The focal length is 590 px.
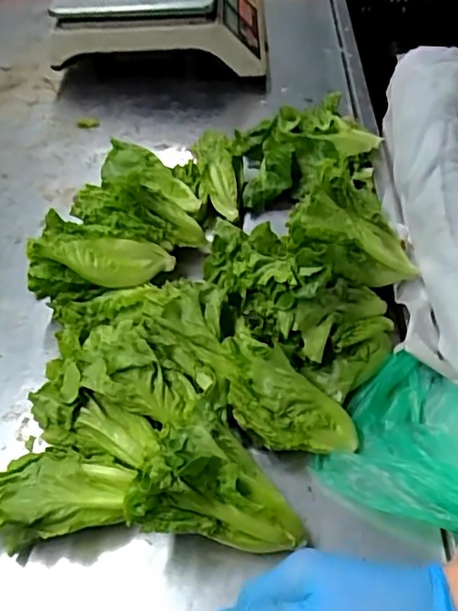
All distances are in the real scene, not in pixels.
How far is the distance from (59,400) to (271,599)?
26.1 centimetres

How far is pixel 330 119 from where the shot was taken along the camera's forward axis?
29.54 inches

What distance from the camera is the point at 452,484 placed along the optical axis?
1.383ft

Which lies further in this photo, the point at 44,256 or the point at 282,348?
the point at 44,256

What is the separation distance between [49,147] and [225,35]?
0.307 metres

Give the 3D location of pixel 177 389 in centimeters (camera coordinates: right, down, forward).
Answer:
(-4.3, 7.0, 48.6)

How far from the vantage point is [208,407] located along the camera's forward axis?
47.1 cm

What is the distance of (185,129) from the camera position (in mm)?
854

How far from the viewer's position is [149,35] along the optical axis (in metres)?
0.890

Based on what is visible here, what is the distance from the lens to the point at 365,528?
1.495ft

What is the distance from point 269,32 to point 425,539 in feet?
2.928

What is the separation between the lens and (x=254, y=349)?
0.487m

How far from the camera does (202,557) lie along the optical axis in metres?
0.448

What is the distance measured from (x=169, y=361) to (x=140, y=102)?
21.80 inches

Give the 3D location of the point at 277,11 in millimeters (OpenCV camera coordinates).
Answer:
(89, -534, 1122)

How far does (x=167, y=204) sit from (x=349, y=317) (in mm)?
239

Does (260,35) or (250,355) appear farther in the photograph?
(260,35)

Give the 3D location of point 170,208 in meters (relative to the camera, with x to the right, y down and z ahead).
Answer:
(-0.062, -0.102, 0.643)

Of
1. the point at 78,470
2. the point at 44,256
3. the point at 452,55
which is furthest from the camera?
the point at 452,55

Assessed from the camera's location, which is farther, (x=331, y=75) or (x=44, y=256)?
(x=331, y=75)

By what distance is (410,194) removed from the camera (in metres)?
0.613

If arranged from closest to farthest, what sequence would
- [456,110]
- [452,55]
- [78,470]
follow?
1. [78,470]
2. [456,110]
3. [452,55]

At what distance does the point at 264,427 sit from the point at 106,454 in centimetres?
12.6
